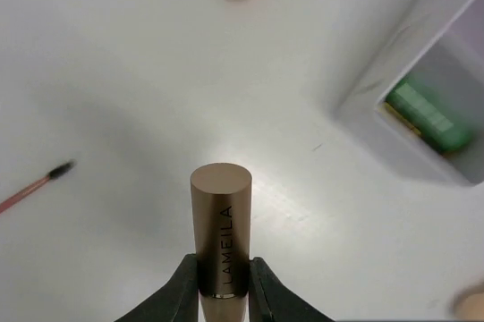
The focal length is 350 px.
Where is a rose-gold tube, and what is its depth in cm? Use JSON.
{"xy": [221, 186], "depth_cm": 11.3}
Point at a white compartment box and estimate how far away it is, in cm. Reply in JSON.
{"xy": [450, 40], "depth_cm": 19.8}
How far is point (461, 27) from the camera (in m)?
0.260
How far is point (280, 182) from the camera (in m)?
0.288
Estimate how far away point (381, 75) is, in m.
0.241
